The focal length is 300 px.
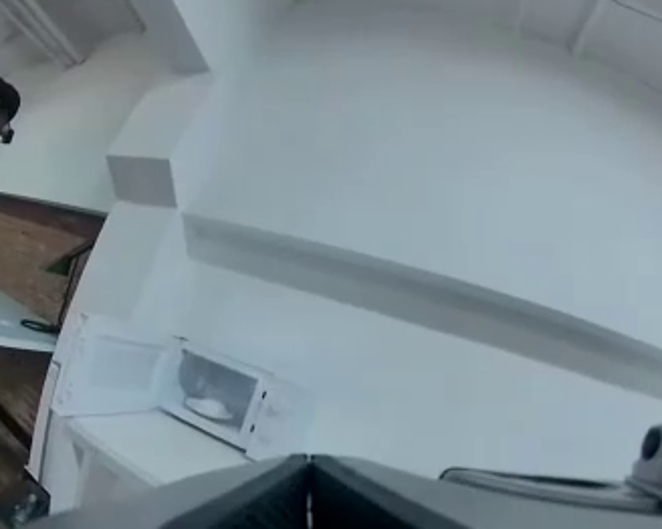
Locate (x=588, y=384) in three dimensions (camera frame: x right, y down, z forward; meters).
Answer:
(1.007, 0.431, 0.928)

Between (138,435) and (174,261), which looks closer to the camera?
(138,435)

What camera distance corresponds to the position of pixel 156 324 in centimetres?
115.8

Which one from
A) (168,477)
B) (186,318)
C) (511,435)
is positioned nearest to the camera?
(168,477)

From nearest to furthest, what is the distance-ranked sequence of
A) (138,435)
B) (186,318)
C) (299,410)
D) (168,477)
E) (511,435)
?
(168,477) < (138,435) < (299,410) < (511,435) < (186,318)

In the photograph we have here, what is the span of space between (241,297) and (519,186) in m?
1.195

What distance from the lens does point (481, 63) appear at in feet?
4.434

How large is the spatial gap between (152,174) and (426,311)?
1.238m

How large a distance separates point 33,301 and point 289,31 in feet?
7.315

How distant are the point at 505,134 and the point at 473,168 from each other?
26.5 cm

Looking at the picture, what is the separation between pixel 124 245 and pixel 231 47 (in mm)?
1094

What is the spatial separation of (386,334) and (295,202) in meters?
0.603

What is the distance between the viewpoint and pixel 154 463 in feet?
1.680

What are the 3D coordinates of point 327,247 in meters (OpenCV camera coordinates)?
(-0.011, -0.064, 1.120)

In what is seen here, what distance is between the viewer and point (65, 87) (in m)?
1.986

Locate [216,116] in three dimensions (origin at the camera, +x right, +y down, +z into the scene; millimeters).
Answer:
(-507, -687, 1290)

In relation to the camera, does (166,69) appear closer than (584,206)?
No

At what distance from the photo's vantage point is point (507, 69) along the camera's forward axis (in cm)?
132.6

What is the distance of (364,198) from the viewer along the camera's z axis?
113.2cm

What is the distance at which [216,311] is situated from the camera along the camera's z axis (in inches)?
47.52

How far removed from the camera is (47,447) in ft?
2.720

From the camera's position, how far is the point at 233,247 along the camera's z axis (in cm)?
130.4
